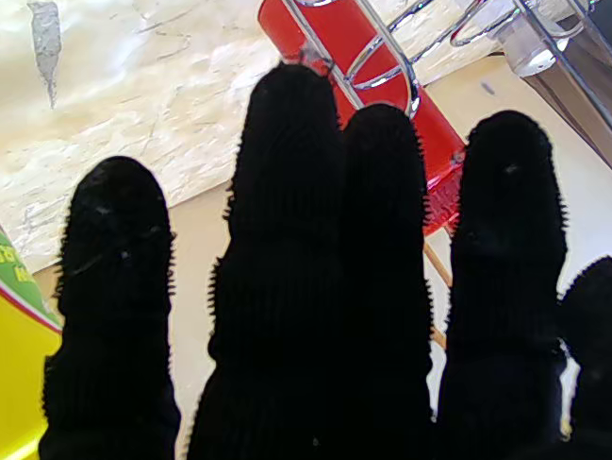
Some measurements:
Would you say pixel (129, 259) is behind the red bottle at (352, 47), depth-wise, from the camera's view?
No

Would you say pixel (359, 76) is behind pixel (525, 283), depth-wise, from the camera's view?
Yes

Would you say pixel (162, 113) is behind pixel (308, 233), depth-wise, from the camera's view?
Yes

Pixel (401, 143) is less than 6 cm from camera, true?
No

